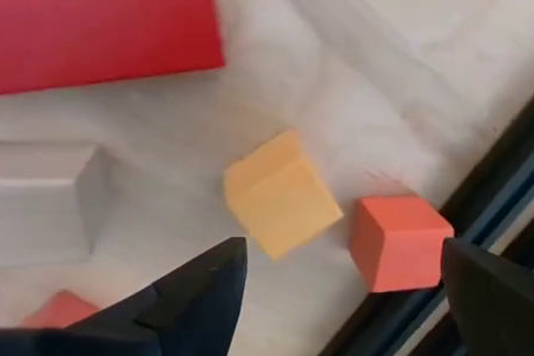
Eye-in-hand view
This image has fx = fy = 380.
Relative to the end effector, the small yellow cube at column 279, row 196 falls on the left.
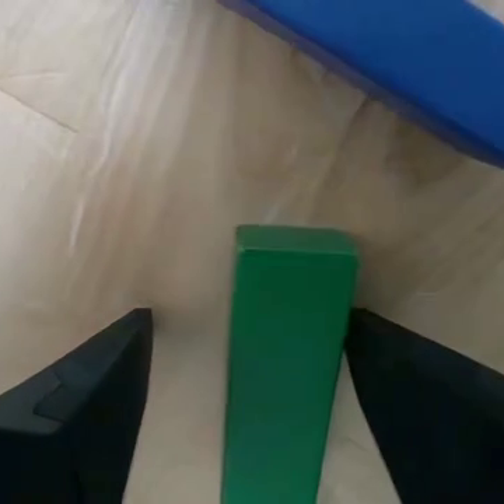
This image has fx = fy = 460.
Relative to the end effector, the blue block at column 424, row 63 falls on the right.
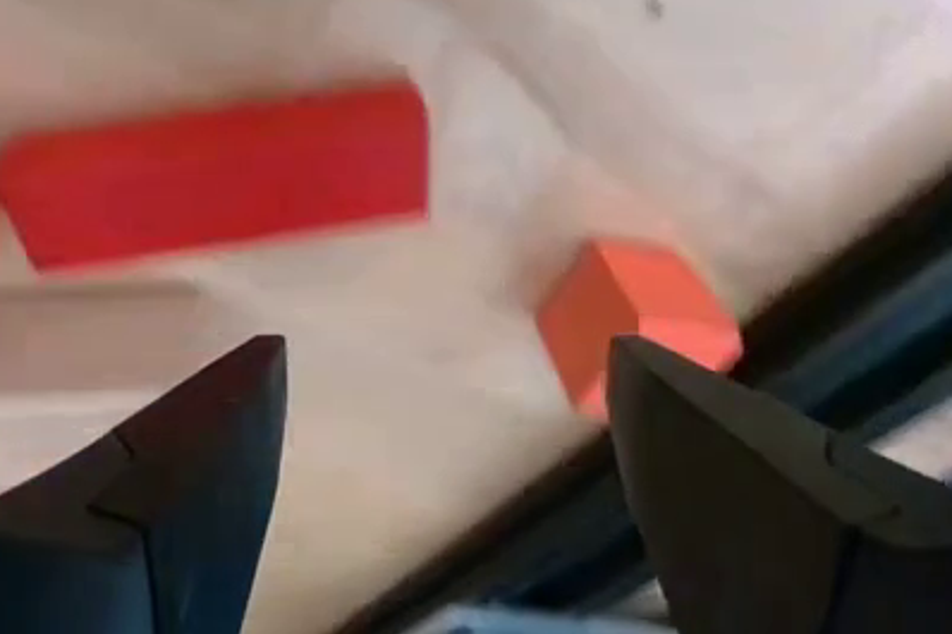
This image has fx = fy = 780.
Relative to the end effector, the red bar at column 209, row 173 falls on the left.
